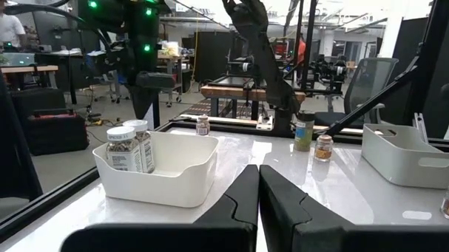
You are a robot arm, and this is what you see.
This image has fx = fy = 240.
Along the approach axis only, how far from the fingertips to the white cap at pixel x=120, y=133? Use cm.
26.0cm

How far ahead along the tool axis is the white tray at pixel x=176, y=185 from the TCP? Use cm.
22.2cm

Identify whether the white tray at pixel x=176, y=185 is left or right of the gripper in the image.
Left

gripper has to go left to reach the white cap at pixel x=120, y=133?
Yes

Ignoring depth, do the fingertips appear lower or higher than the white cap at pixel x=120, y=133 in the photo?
Lower

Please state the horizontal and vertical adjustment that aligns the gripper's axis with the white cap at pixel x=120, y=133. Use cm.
Left 19.8cm, down 7.2cm

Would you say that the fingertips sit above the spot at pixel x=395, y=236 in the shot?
Yes

